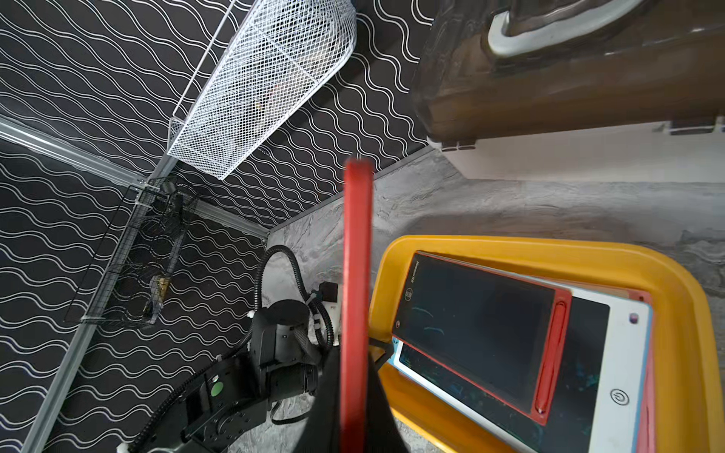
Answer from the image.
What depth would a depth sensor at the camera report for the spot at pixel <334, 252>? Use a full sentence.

The distance from the camera to the spot at pixel <334, 252> is 68.4 centimetres.

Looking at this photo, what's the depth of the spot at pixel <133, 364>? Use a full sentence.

From the viewpoint of this photo, the spot at pixel <133, 364> is 65.4 centimetres away.

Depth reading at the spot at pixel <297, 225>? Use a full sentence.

Measured from the camera, the spot at pixel <297, 225> is 87.1 centimetres away.

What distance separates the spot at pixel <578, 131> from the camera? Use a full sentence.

The image puts the spot at pixel <578, 131> at a depth of 27.3 centimetres.

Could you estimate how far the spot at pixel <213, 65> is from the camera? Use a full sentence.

The range from the camera to the spot at pixel <213, 65> is 47.5 centimetres.

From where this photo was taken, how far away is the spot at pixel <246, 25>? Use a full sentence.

The depth at the spot at pixel <246, 25> is 30.7 centimetres.

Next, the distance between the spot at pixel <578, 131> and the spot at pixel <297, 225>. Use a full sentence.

The 3D distance between the spot at pixel <578, 131> and the spot at pixel <297, 225> comes to 74.5 centimetres.

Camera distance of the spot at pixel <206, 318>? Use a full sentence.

Along the camera's viewing axis, the spot at pixel <206, 318> is 80.9 centimetres out.

